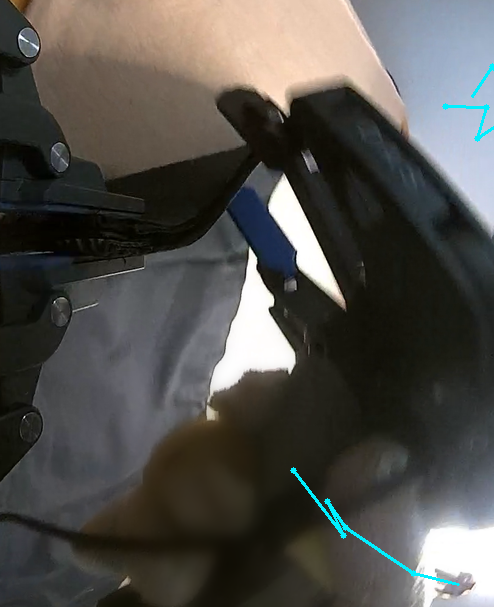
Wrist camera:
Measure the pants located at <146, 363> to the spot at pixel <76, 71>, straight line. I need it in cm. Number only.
17.3
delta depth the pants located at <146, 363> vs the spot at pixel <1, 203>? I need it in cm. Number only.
17.0
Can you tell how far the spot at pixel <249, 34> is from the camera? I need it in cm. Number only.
18.0
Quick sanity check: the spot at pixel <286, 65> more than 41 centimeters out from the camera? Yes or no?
no
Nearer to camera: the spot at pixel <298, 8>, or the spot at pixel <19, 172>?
spot at pixel <19, 172>
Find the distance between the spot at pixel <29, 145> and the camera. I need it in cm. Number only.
6.2
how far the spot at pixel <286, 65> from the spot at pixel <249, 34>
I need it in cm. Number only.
4.6
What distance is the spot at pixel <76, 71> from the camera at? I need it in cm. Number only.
11.9
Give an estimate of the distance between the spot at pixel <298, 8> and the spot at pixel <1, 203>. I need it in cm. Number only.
24.5
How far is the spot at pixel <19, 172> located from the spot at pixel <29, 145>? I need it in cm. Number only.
0.7
